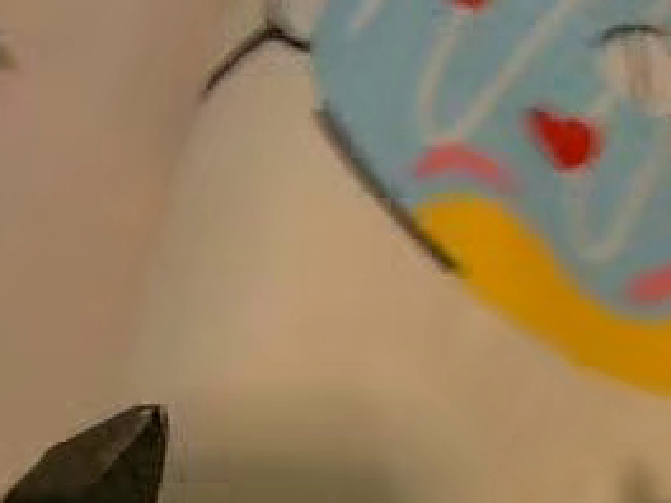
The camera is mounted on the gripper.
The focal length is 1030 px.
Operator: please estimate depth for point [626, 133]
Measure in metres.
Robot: 0.183 metres
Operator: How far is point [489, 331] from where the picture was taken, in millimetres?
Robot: 153 millimetres
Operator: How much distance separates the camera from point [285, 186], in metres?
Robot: 0.157 metres
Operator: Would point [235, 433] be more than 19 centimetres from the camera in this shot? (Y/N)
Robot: N
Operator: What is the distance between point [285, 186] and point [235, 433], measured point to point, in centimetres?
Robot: 4.1 centimetres
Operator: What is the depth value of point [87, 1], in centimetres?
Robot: 22.5 centimetres
